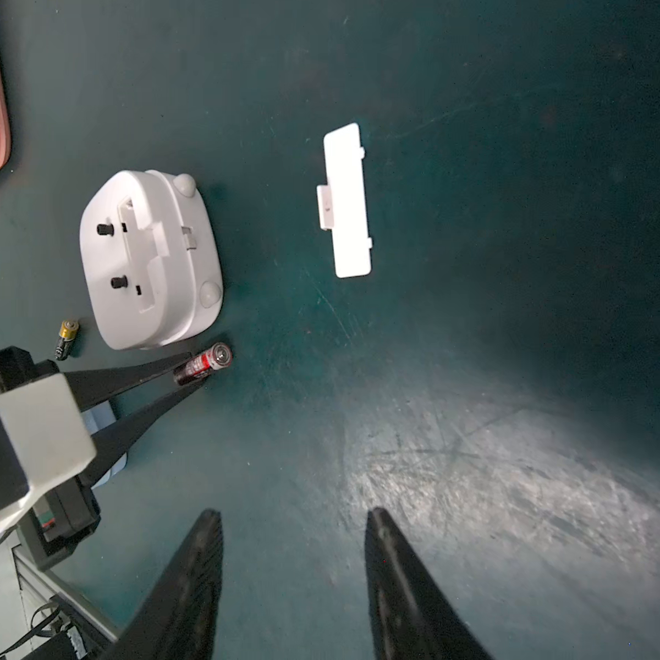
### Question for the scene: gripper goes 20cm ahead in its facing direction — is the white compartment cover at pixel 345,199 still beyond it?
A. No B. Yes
A

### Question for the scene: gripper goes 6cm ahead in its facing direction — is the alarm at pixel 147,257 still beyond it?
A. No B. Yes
B

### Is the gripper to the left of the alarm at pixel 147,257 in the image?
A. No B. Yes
A

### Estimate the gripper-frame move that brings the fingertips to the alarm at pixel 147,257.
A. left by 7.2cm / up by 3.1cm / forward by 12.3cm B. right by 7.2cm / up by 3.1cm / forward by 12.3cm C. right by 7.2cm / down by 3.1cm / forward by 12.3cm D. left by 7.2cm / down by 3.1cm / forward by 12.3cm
A

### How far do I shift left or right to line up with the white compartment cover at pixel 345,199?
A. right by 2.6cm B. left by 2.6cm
A

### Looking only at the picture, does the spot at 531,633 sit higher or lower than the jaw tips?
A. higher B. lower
B

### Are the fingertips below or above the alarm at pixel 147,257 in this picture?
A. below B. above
A

